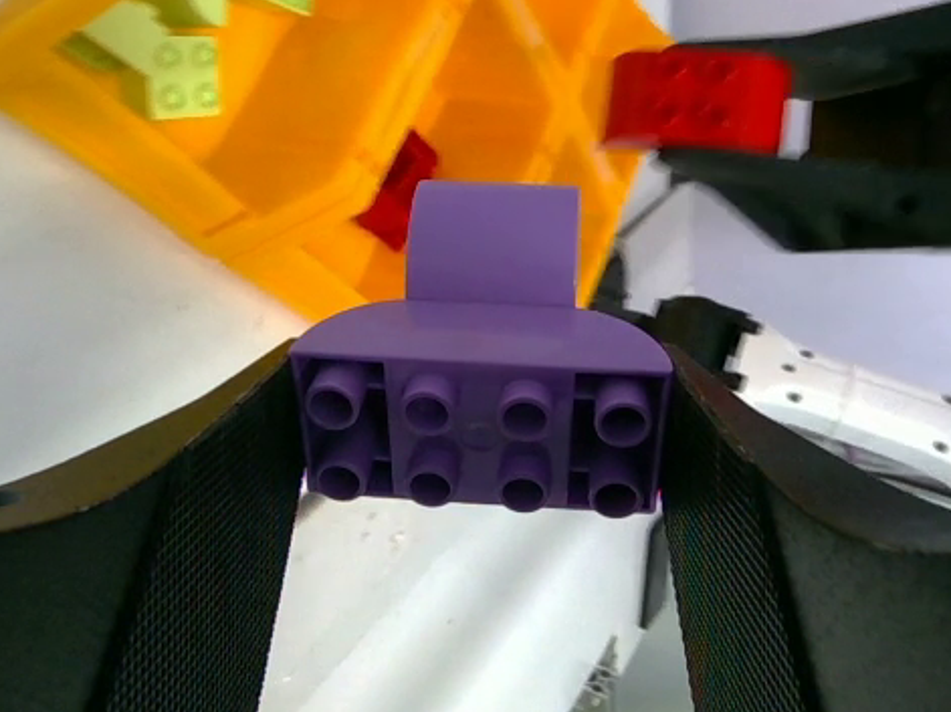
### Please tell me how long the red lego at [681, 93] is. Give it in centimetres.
5.7 centimetres

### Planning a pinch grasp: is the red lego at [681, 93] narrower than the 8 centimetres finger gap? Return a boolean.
True

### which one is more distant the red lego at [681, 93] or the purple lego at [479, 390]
The red lego

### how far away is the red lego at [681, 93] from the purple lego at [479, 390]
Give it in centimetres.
16.6 centimetres

